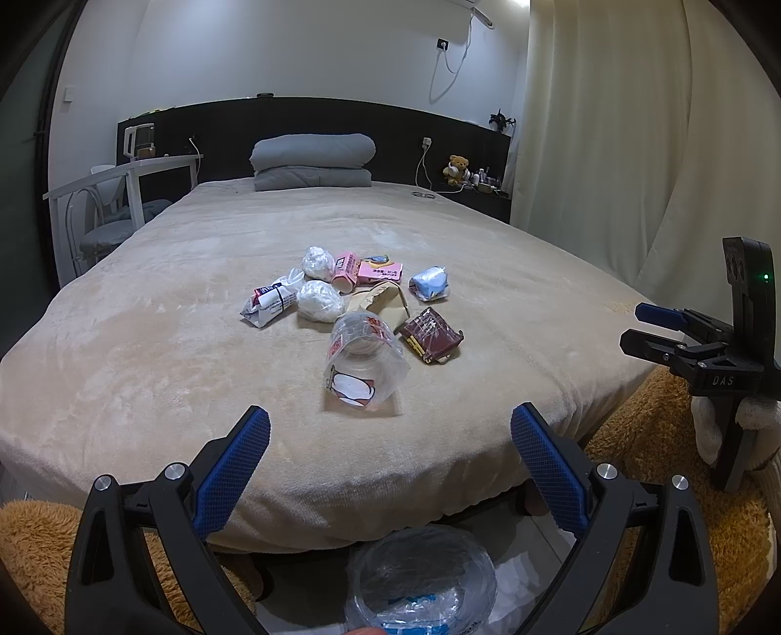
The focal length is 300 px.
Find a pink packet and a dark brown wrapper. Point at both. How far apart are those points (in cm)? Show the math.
Pink packet: pixel (381, 271), depth ≈ 43.8 cm
Dark brown wrapper: pixel (431, 336), depth ≈ 34.2 cm
Offset in the image plane ≈ 10.9 cm
Depth offset = 43.8 - 34.2 = 9.6 cm
Total distance = sqrt(offset in the image plane^2 + depth offset^2) = sqrt(10.9^2 + 9.6^2) = 14.5 cm
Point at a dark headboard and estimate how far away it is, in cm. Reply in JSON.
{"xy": [400, 127], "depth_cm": 183.0}
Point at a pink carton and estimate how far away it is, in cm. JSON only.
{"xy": [345, 269], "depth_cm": 41.7}
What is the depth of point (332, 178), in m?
1.459
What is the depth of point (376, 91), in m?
1.665
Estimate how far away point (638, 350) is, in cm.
16.0
